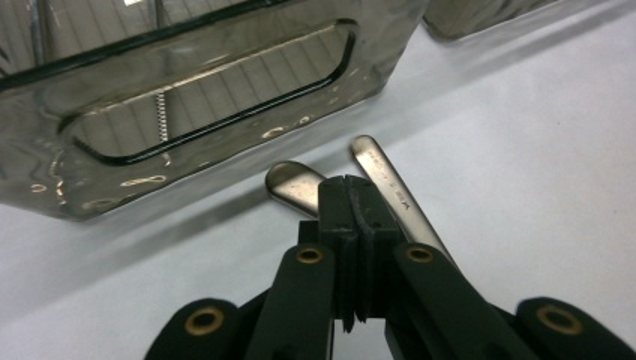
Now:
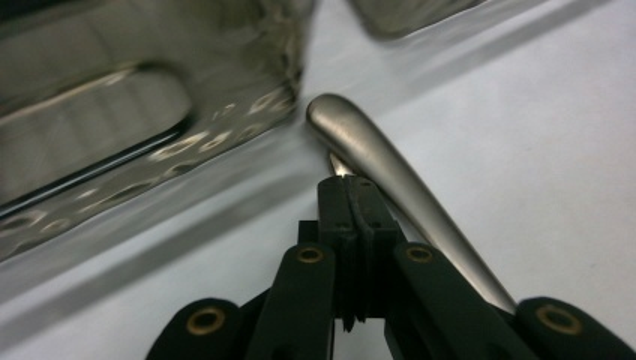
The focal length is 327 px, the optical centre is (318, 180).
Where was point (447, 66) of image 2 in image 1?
[492, 62]
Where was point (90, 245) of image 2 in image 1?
[238, 173]
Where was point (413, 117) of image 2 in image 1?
[468, 97]
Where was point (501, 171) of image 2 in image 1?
[537, 138]
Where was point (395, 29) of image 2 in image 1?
[453, 33]
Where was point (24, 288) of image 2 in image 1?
[194, 199]
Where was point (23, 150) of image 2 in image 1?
[193, 105]
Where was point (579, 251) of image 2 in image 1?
[602, 200]
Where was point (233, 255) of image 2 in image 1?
hidden
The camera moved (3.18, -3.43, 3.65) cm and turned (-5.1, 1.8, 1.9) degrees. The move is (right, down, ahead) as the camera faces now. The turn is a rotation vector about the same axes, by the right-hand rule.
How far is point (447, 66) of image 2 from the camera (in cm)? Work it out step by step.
Match in image 1: (492, 62)
Lens distortion: small
With the camera's turn undone = (492, 62) rotated by (5.1, -1.8, -1.9) degrees = (481, 24)
Parallax in y = 24 - 66 = -42 px
Pixels from centre = 24 - 180 = -156 px
Depth = (focal length * move down - pixels from centre * move ahead) / parallax = (327 * (-3.43) - (-156) * 3.65) / (-42) = (-1121.61 - (-569.4)) / (-42) = -552.21 / (-42) = 13.1 cm
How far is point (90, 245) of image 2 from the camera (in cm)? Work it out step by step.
Match in image 1: (238, 173)
Lens distortion: small
With the camera's turn undone = (238, 173) rotated by (5.1, -1.8, -1.9) degrees = (226, 146)
Parallax in x = 226 - 90 = 136 px
Pixels from centre = 226 - 318 = -92 px
Depth = (focal length * move right - pixels from centre * move ahead) / parallax = (327 * 3.18 - (-92) * 3.65) / 136 = (1039.86 - (-335.8)) / 136 = 1375.66 / 136 = 10.1 cm
